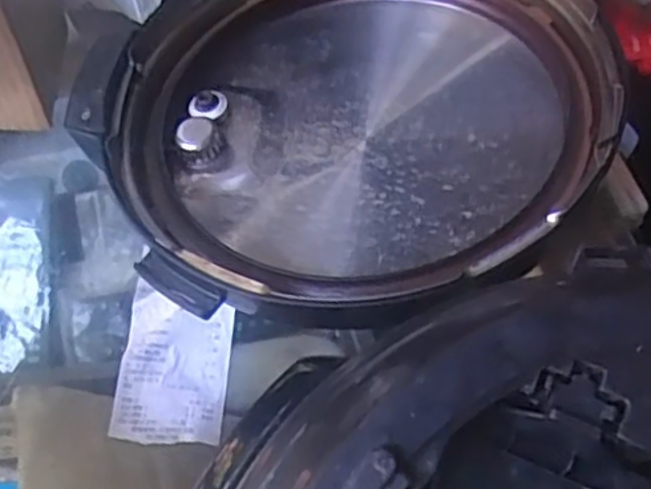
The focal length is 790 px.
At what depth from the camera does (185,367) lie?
42.4 centimetres

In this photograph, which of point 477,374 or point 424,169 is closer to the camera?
point 477,374

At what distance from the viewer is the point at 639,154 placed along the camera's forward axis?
3.894ft

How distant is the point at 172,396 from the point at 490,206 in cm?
19.2

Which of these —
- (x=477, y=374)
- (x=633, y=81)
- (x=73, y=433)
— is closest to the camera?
(x=477, y=374)

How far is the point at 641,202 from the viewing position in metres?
0.514

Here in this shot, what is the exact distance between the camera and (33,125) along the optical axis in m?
0.478

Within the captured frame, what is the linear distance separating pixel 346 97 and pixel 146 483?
0.790 ft

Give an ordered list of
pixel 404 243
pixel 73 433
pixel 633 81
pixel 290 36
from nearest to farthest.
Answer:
pixel 404 243 → pixel 73 433 → pixel 290 36 → pixel 633 81

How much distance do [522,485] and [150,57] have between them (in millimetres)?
321

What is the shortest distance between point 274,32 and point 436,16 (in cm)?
10.2

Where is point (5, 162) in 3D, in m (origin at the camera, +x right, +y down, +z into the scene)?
(-0.232, -0.060, 0.573)

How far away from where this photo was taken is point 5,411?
46.2 cm

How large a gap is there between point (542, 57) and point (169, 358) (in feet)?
0.862

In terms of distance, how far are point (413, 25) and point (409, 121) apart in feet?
0.260

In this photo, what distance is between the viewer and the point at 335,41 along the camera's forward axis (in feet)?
1.595

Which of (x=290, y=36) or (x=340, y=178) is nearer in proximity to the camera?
(x=340, y=178)

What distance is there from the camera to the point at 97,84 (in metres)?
0.421

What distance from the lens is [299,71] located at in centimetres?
47.6

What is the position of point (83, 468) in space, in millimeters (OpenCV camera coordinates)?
(-131, 120, 433)

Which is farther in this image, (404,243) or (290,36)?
(290,36)

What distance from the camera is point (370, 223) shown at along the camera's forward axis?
407mm

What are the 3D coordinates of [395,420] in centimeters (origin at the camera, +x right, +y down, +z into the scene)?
(1.8, 4.4, 20.1)
